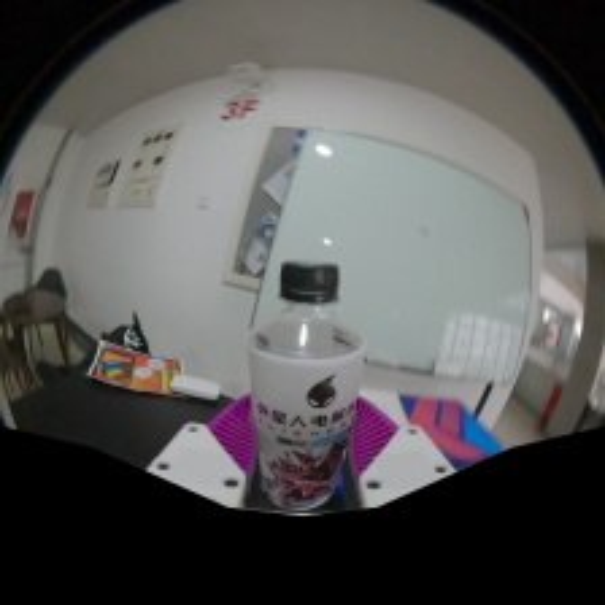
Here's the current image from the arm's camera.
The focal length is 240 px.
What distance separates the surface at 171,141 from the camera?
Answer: Around 1.28 metres.
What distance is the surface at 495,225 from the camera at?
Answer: Around 0.73 metres.
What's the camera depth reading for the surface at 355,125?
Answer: Around 1.10 metres.
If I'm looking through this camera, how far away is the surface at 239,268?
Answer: Around 1.27 metres.
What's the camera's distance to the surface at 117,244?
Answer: Around 1.41 metres.
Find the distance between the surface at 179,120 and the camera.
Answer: Around 1.25 metres.
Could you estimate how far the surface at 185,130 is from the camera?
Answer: Around 1.25 metres.
